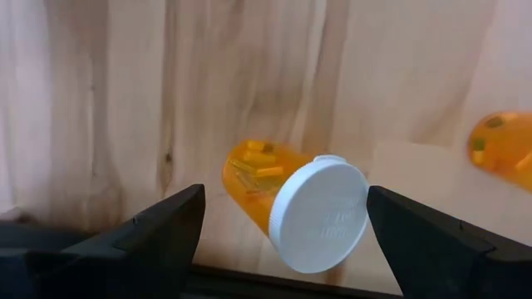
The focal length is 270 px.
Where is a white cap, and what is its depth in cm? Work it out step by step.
Position in the image: (318, 215)
Endpoints: (284, 261), (355, 167)
Apparent size = sqrt((355 - 284)**2 + (261 - 167)**2) = 118 px
True size ~ 4.7 cm
Depth = focal length * true size / apparent size = 270 * 4.7 / 118 = 10.8 cm
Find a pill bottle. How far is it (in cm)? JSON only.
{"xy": [298, 191], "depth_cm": 10.1}
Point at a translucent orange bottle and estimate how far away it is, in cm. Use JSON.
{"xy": [499, 145], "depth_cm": 14.4}
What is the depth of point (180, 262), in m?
0.08
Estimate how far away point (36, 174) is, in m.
0.18
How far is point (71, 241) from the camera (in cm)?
16.9
